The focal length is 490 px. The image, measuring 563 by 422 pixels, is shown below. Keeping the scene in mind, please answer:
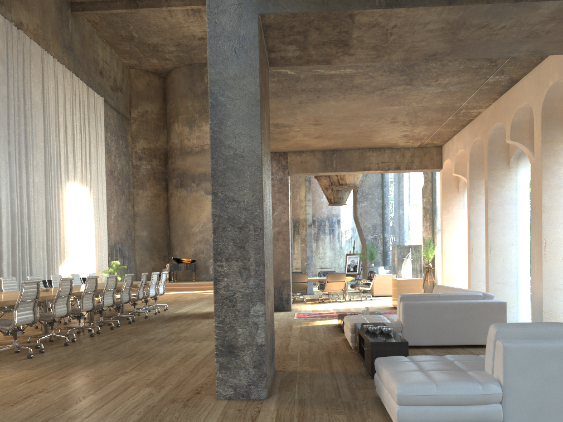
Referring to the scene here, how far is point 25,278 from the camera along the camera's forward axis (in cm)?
1512

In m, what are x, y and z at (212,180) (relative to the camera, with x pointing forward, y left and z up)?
(4.25, 0.59, 0.26)

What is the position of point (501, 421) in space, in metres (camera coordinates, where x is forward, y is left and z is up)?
(3.03, -1.43, -1.36)

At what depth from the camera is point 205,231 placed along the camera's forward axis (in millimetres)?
25522

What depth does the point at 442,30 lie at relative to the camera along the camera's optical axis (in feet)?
15.6

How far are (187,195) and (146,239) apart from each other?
326 centimetres

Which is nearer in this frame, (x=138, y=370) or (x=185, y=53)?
(x=138, y=370)

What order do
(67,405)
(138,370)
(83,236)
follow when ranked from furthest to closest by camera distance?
(83,236)
(138,370)
(67,405)

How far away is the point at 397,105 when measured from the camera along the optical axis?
8776 mm

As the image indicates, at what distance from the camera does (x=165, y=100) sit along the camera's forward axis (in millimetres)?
28169

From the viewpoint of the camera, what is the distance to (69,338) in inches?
313

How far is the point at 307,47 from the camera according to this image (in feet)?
16.5

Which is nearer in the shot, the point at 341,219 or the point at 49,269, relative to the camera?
the point at 49,269

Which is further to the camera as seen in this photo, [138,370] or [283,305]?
[283,305]

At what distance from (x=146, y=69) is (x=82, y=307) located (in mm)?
21493

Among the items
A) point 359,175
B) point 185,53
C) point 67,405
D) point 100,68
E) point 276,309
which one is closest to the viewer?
point 67,405

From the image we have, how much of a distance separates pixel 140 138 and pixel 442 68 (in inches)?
859

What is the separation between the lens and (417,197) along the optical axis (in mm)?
40400

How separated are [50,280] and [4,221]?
2.22m

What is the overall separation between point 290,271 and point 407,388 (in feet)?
28.8

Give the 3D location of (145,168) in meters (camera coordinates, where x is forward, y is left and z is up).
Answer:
(26.63, 7.26, 2.22)

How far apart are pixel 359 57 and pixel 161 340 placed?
498 cm

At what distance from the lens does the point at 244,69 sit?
14.2 ft
